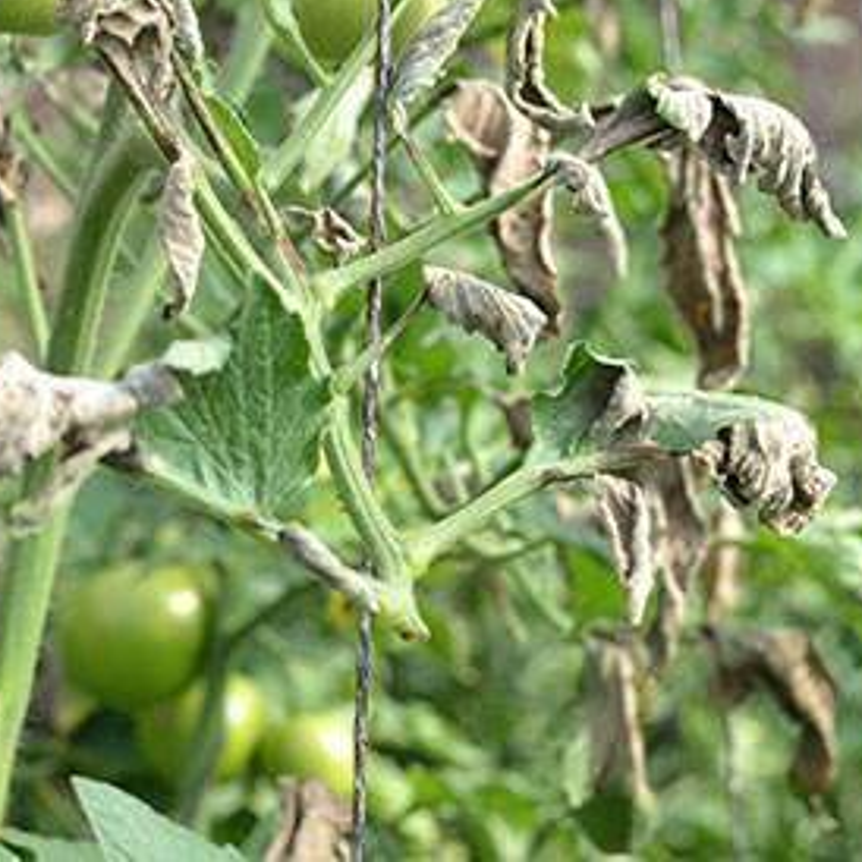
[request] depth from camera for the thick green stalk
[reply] That's 130.8 centimeters.
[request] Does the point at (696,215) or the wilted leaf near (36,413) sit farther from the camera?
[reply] Looks like the point at (696,215).
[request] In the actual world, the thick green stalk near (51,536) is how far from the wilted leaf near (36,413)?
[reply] The distance is about 33.4 centimeters.
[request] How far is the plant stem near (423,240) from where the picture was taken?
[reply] It's 109.6 centimeters away.
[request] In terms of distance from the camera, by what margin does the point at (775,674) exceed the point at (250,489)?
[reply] The gap is 44.7 centimeters.
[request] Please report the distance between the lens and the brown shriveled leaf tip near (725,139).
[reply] It's about 108.7 centimeters away.
